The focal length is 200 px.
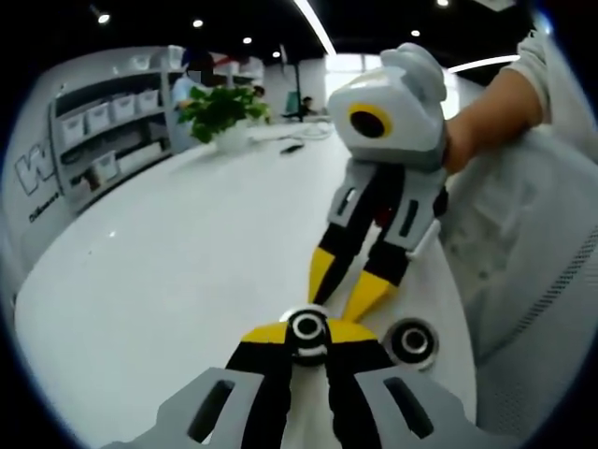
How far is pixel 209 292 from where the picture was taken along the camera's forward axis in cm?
16.9

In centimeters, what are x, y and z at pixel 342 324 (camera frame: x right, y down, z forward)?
(2.1, 5.3, 10.1)

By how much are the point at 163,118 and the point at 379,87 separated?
296.4cm

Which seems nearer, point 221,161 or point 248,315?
point 248,315

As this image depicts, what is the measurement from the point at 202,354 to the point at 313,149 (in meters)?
0.641

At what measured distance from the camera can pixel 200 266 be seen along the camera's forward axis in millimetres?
199

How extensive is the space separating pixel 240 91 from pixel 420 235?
796 mm

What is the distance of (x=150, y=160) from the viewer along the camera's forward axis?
1676mm

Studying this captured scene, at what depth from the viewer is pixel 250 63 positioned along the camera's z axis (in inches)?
118.64

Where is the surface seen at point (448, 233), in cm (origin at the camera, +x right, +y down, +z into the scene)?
(20.6, 0.5, 23.1)

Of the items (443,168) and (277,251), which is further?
(277,251)

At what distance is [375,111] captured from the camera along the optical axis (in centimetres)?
9.5

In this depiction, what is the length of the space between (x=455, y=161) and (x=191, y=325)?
0.267 metres

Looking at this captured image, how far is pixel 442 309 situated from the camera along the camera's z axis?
0.135 m

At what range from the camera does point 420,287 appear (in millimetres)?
159

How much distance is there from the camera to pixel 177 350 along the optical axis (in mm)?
115

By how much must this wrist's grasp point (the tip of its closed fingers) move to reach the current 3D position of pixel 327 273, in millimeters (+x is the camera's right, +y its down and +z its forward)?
(13, -27, 27)

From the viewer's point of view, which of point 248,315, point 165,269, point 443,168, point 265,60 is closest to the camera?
point 443,168

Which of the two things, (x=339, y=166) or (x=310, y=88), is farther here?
(x=310, y=88)

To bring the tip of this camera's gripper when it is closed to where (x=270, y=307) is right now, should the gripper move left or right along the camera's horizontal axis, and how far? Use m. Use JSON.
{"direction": "left", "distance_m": 0.032}

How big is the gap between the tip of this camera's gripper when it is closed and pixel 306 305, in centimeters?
2.1

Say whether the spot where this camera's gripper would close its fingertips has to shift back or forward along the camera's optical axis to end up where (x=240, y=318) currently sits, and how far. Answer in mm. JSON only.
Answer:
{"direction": "forward", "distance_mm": 31}

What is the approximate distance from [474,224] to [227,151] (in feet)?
2.616

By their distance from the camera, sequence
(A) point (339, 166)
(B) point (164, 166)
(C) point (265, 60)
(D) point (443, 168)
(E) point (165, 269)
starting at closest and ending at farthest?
(D) point (443, 168)
(E) point (165, 269)
(A) point (339, 166)
(B) point (164, 166)
(C) point (265, 60)

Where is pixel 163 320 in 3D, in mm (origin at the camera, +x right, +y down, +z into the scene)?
(-133, 84, 137)

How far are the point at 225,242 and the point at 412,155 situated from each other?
0.715 ft

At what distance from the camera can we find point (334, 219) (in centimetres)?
15.5
